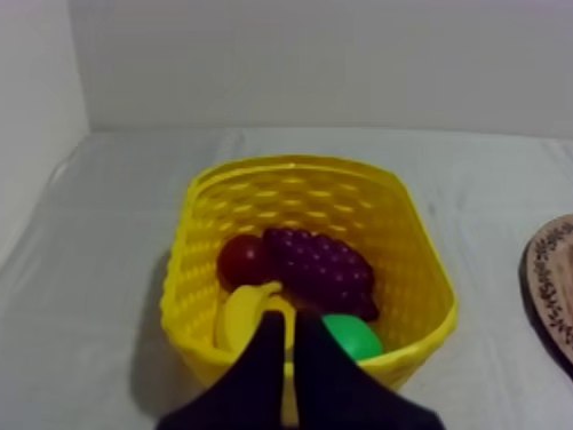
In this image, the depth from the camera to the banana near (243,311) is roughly 14 inches.
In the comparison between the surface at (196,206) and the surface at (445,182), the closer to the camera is the surface at (196,206).
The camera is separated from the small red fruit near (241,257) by 15 inches.
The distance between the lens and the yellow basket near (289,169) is 16 inches.
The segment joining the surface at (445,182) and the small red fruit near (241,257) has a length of 12 inches.
